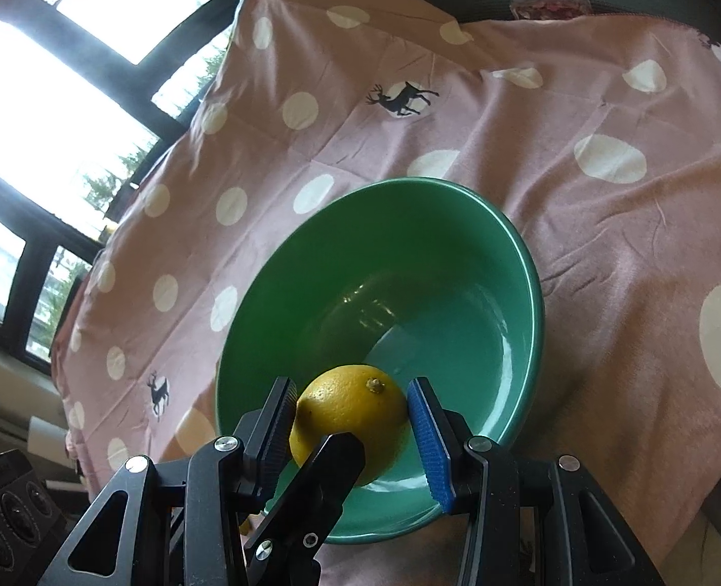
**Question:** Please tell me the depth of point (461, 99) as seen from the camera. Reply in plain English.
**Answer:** That's 329 mm.

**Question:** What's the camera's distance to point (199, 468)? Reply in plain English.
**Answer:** It's roughly 61 mm from the lens.

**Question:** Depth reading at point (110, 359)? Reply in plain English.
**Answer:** Looks like 474 mm.

